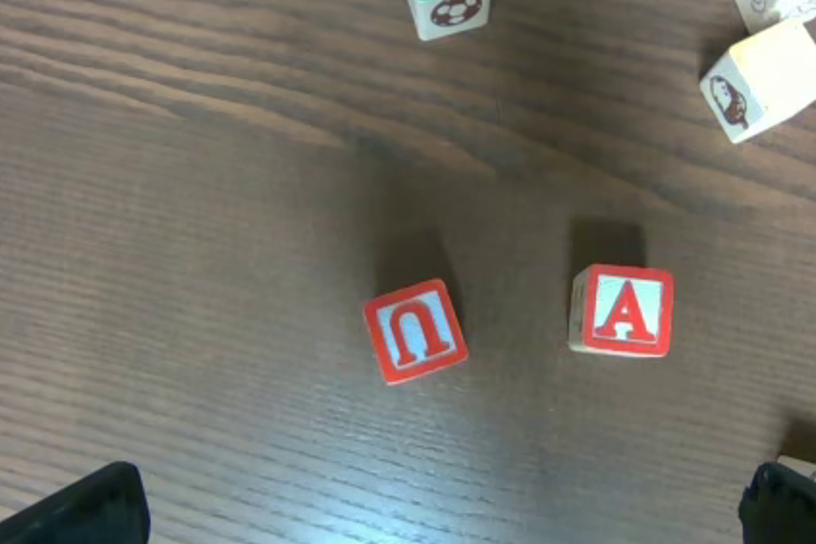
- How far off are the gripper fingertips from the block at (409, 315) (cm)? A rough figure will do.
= 13
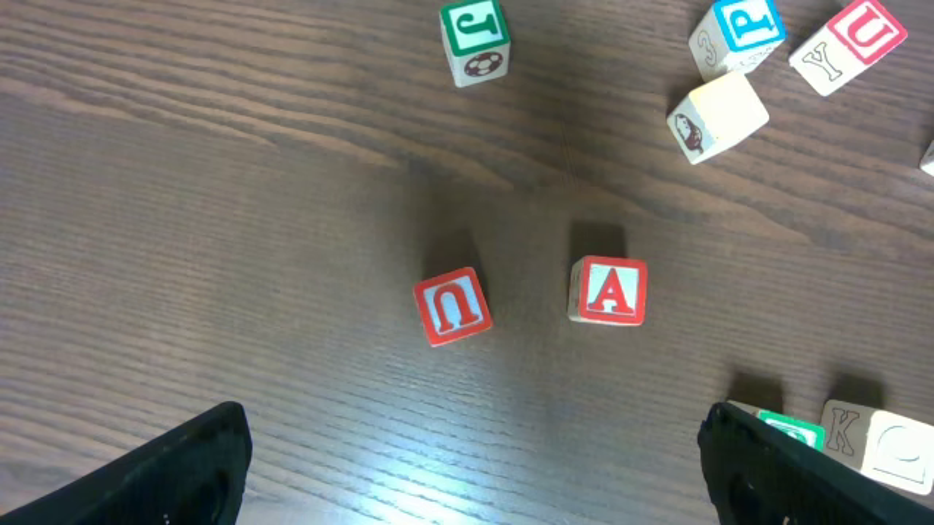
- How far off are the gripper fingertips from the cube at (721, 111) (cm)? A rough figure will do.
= 21
